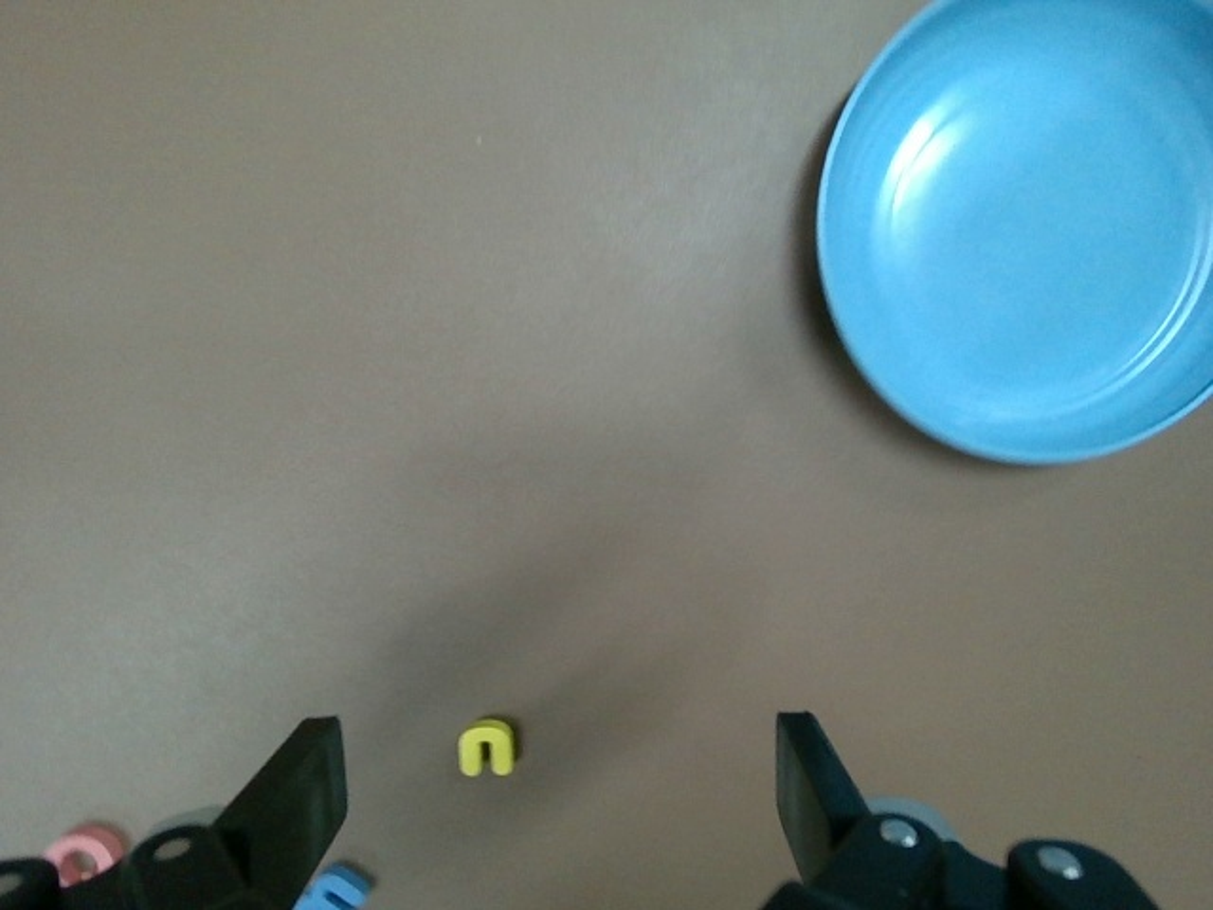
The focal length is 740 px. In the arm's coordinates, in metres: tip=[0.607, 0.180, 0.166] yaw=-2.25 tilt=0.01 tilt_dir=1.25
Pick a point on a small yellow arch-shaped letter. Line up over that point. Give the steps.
Small yellow arch-shaped letter: at (489, 738)
Spot straight below the gripper: (587, 544)
Gap right in the picture ≈ -0.046 m
Gap up in the picture ≈ -0.087 m
Picture right, in the arm's axes = (cos(yaw), sin(yaw)) = (cos(-2.25), sin(-2.25)) = (-0.628, -0.778)
Picture up, in the arm's axes = (-sin(yaw), cos(yaw)) = (0.778, -0.628)
Move = gap right * picture right + gap up * picture up = -0.046 * (-0.628, -0.778) + (-0.087) * (0.778, -0.628) = (-0.039, 0.090) m
Goal = tip + move = (0.607, 0.180) + (-0.039, 0.090) = (0.568, 0.270) m
Length of the move = sqrt((-0.039)^2 + 0.090^2) = 0.098 m
Lined up already (within 0.02 m)? 0.098 >= 0.02, so no
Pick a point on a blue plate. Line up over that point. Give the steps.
Blue plate: at (1016, 203)
Spot straight below the gripper: (587, 544)
Gap right in the picture ≈ 0.186 m
Gap up in the picture ≈ 0.147 m
Picture right, in the arm's axes = (cos(yaw), sin(yaw)) = (cos(-2.25), sin(-2.25)) = (-0.628, -0.778)
Picture up, in the arm's axes = (-sin(yaw), cos(yaw)) = (0.778, -0.628)
Move = gap right * picture right + gap up * picture up = 0.186 * (-0.628, -0.778) + 0.147 * (0.778, -0.628) = (-0.002, -0.237) m
Goal = tip + move = (0.607, 0.180) + (-0.002, -0.237) = (0.605, -0.057) m
Length of the move = sqrt((-0.002)^2 + (-0.237)^2) = 0.237 m
Lined up already (within 0.02 m)? 0.237 >= 0.02, so no
